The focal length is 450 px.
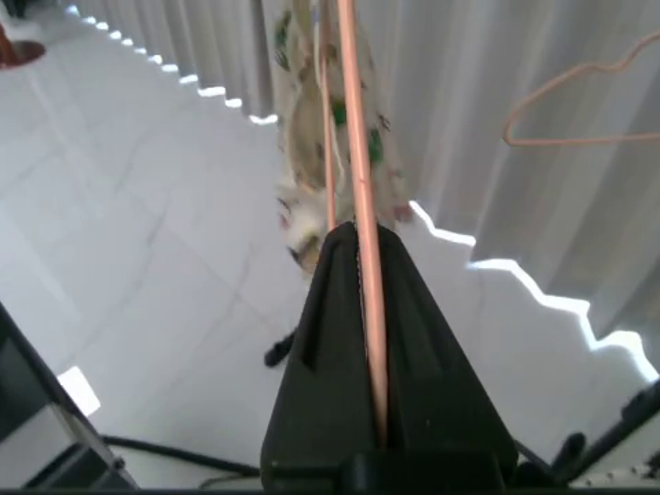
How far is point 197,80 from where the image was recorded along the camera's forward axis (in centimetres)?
231.0

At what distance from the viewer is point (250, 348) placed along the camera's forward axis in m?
1.290

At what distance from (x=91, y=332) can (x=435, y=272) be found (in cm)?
109.6

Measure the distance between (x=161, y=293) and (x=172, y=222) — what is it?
0.331 m

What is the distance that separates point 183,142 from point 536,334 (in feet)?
5.248

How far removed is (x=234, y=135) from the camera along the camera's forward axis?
1.992 meters

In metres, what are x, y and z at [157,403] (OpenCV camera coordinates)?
(-0.464, 0.418, 1.172)

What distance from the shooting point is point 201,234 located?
1.599 meters

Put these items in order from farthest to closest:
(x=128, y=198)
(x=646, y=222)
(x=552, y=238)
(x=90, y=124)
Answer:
(x=90, y=124)
(x=128, y=198)
(x=552, y=238)
(x=646, y=222)

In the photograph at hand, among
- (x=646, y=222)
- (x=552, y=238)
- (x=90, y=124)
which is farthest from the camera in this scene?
(x=90, y=124)

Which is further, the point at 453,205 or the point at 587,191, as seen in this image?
the point at 453,205

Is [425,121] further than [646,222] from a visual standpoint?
Yes

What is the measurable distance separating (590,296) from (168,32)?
7.286 feet

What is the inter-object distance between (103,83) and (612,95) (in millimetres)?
2333

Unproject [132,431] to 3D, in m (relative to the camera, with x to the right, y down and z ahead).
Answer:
(-0.508, 0.472, 1.120)

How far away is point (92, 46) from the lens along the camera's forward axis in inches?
102.17

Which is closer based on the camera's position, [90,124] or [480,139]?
[480,139]

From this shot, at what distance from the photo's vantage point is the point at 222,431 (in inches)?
44.27

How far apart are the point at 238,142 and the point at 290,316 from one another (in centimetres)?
95.3

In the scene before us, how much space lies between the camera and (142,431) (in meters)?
1.120

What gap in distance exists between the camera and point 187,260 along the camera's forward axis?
4.981ft

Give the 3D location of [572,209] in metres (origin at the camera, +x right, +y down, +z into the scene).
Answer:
(0.641, -0.101, 1.182)

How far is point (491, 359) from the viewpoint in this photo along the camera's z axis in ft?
4.172
